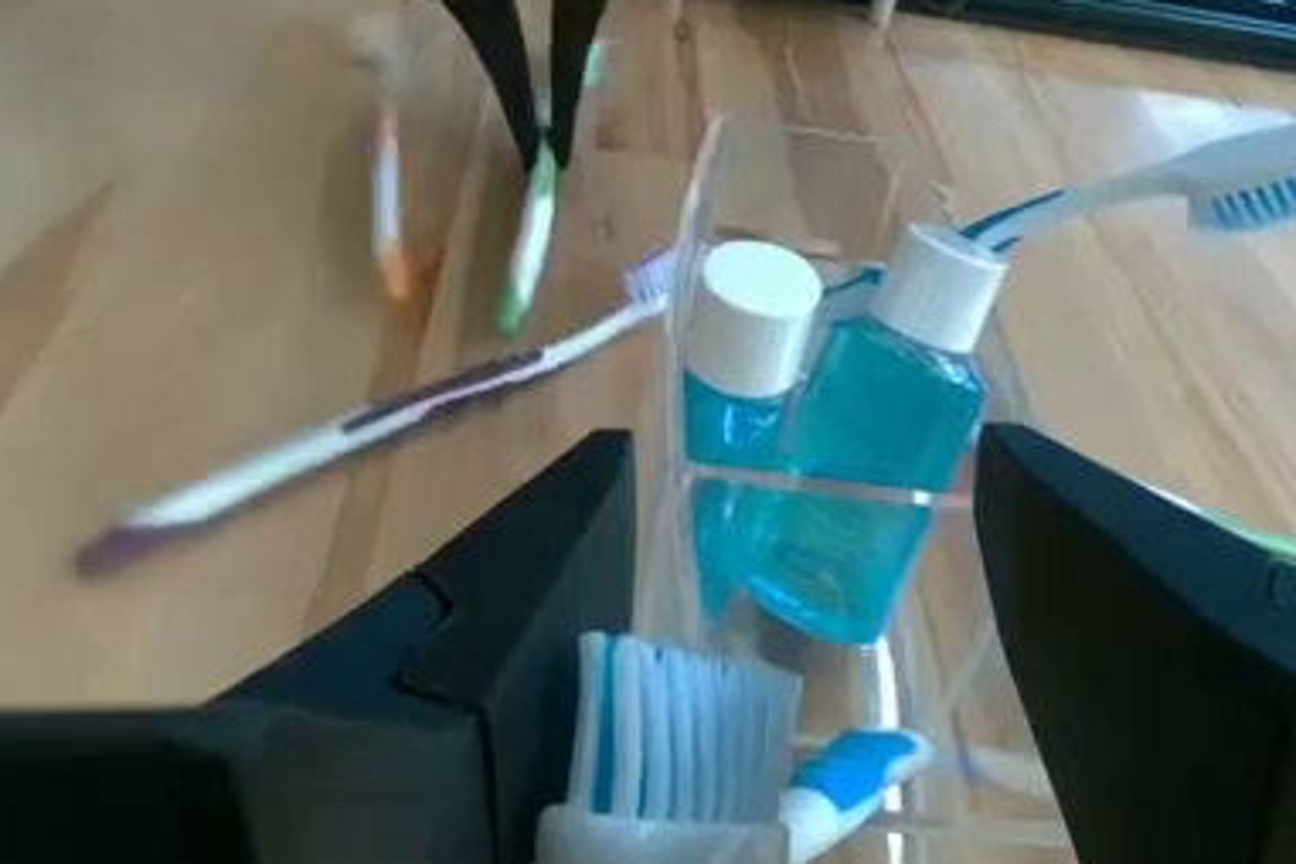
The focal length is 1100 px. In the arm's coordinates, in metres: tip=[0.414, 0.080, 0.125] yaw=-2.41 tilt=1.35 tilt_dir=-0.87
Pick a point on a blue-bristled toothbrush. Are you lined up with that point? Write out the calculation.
Blue-bristled toothbrush: pixel (1277, 175)
Spot straight below the gripper: below the picture
Error right in the picture ≈ 0.093 m
Error up in the picture ≈ 0.094 m
Picture right, in the arm's axes = (cos(yaw), sin(yaw)) = (cos(-2.41), sin(-2.41)) = (-0.744, -0.668)
Picture up, in the arm's axes = (-sin(yaw), cos(yaw)) = (0.668, -0.744)
Move = error right × picture right + error up × picture up = 0.093 × (-0.744, -0.668) + 0.094 × (0.668, -0.744) = (-0.006, -0.132) m
Target = tip + move = (0.414, 0.080) + (-0.006, -0.132) = (0.408, -0.052) m
Distance to move = √((-0.006)² + (-0.132)²) = 0.132 m
Lined up (within 0.02 m)? 0.132 ≥ 0.02, so no
